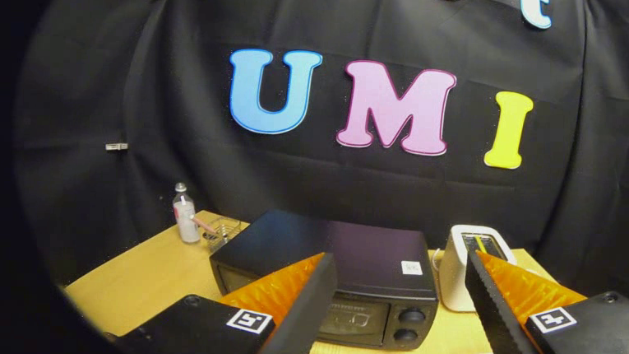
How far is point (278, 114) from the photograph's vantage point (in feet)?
2.876

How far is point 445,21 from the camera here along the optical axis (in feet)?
2.344

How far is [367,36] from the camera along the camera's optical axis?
77.0 centimetres

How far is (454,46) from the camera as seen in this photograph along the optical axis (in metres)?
0.733

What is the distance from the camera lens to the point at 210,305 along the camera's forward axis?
88 millimetres

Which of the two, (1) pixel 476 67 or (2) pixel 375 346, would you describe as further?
(1) pixel 476 67

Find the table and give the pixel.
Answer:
(136, 291)

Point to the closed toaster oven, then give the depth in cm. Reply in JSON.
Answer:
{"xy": [351, 286], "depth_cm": 33.9}

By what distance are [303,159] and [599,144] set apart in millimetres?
1146

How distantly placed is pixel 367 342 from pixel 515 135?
920 mm

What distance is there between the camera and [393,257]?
1.351ft

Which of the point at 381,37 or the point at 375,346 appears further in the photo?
the point at 381,37

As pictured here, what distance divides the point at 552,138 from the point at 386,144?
698 millimetres

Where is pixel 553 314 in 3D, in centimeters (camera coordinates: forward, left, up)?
(5.0, -6.9, -5.7)

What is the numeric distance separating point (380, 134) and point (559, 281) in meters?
1.078

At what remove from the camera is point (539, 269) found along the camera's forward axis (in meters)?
0.528

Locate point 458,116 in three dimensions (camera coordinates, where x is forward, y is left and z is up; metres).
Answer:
(0.795, -0.480, 0.233)

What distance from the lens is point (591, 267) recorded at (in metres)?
0.564

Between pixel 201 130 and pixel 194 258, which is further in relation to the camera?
pixel 201 130
